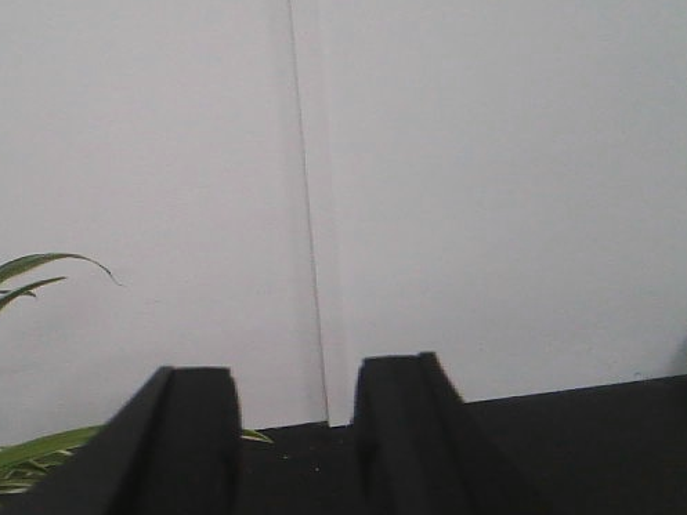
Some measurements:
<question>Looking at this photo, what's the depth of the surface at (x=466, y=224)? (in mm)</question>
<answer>Roughly 749 millimeters</answer>
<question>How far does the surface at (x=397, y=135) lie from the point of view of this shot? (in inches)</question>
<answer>Roughly 27.7 inches</answer>
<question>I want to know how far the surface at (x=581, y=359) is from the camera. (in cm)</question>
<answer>Roughly 83.0 centimeters</answer>
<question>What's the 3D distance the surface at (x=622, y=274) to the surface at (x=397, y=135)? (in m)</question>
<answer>Roughly 0.312 meters</answer>
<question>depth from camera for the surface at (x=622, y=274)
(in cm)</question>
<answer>Roughly 80.3 centimeters</answer>
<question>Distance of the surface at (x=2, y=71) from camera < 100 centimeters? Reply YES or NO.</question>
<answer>YES</answer>
